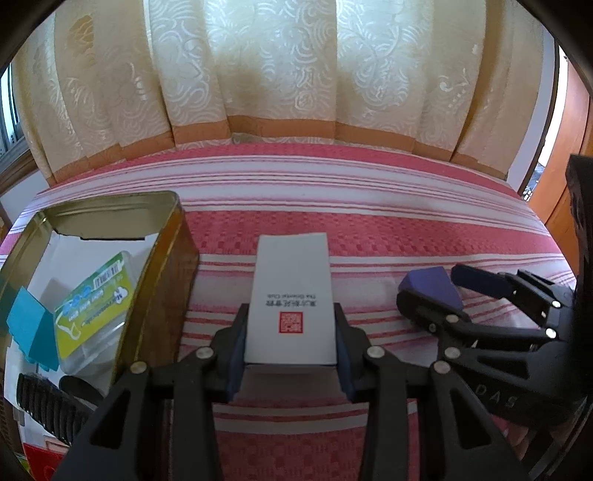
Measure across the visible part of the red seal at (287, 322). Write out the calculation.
Real size ≈ 1.0 cm
Endpoints: (279, 322), (302, 322)
Apparent size = 302 - 279 = 23 px
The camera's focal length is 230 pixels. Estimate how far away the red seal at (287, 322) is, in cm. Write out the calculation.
Distance from the camera = focal length × real size / apparent size = 230 × 1.0 / 23 = 10.0 cm
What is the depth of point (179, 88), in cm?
21.2
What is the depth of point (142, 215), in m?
0.137
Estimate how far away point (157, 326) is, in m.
0.090
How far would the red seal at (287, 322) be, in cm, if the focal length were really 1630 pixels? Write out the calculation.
Distance from the camera = focal length × real size / apparent size = 1630 × 1.0 / 23 = 70.9 cm
